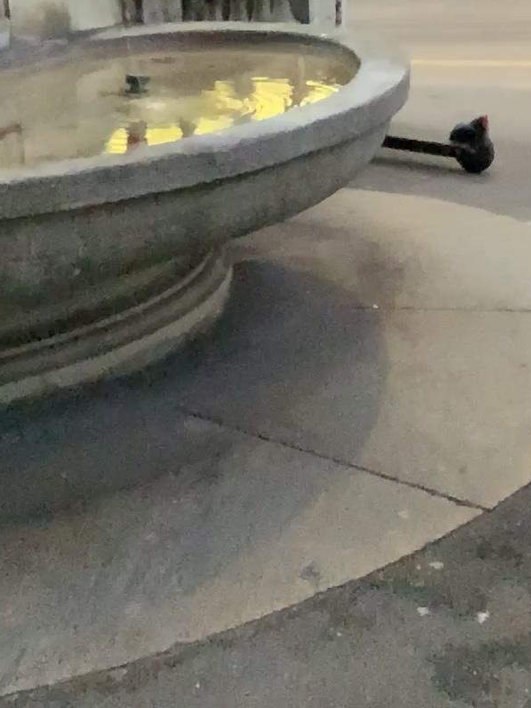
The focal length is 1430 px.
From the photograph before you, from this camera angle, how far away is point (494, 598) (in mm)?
2912

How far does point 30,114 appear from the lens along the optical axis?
4.38m

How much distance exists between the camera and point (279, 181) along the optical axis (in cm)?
384

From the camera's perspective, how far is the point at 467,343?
14.1 ft

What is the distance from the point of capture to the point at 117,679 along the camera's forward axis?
105 inches

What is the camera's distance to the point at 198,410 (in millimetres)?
3889

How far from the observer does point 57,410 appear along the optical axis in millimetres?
3917

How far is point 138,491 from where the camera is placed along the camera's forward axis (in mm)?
3429
